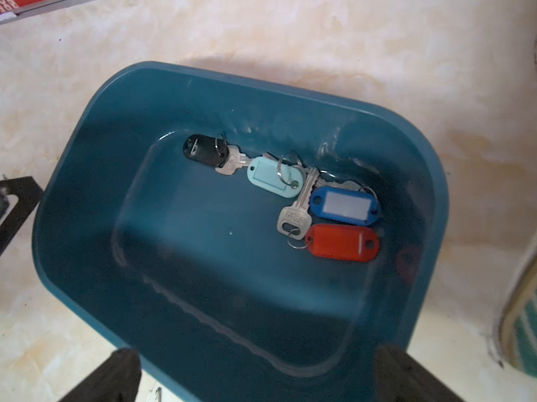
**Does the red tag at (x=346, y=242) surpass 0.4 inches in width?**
yes

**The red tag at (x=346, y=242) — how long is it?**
1.9 inches

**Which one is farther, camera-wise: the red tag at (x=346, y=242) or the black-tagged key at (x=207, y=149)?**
the black-tagged key

